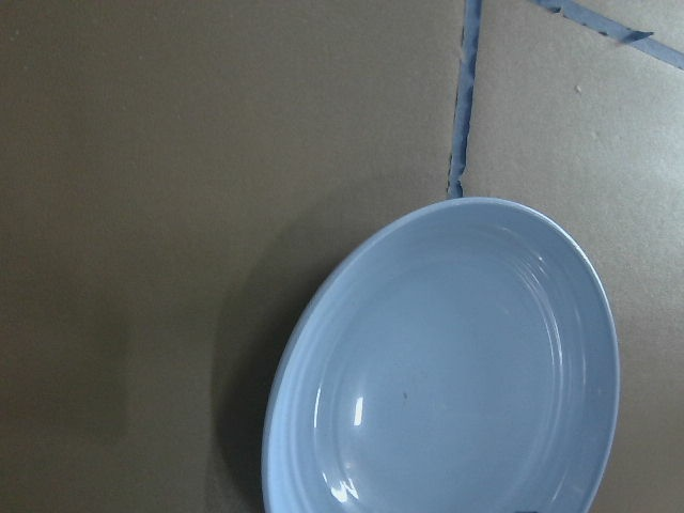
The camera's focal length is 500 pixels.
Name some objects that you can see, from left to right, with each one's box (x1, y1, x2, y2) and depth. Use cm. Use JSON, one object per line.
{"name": "light blue bowl", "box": [262, 198, 619, 513], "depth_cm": 24.9}
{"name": "blue tape strip", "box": [448, 0, 482, 198], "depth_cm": 24.4}
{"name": "blue tape strip", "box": [530, 0, 684, 69], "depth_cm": 31.5}

